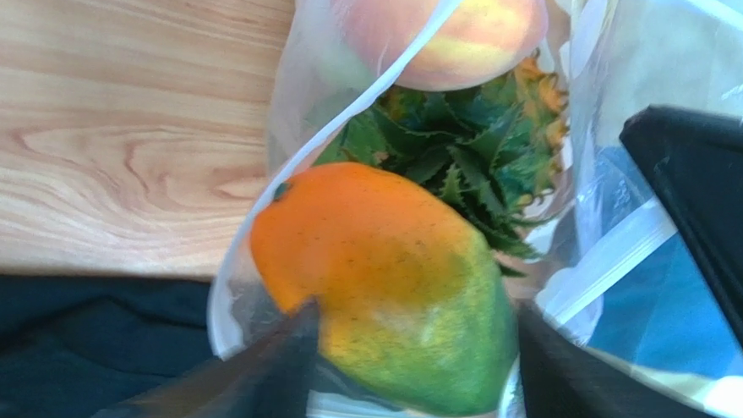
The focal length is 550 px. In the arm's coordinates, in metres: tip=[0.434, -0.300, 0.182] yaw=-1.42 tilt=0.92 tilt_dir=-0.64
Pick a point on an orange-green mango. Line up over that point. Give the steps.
Orange-green mango: at (379, 283)
Spot straight below the gripper: (417, 307)
Offset right in the picture ≈ -0.012 m
Offset up in the picture ≈ 0.010 m
Picture right, in the arm's axes = (cos(yaw), sin(yaw)) = (cos(-1.42), sin(-1.42)) = (0.150, -0.989)
Picture up, in the arm's axes = (-sin(yaw), cos(yaw)) = (0.989, 0.150)
Move = offset right × picture right + offset up × picture up = -0.012 × (0.150, -0.989) + 0.010 × (0.989, 0.150) = (0.008, 0.013) m
Goal = tip + move = (0.434, -0.300) + (0.008, 0.013) = (0.442, -0.287) m
Distance to move = √(0.008² + 0.013²) = 0.015 m
Lined up already (within 0.02 m)? 0.015 < 0.02, so yes
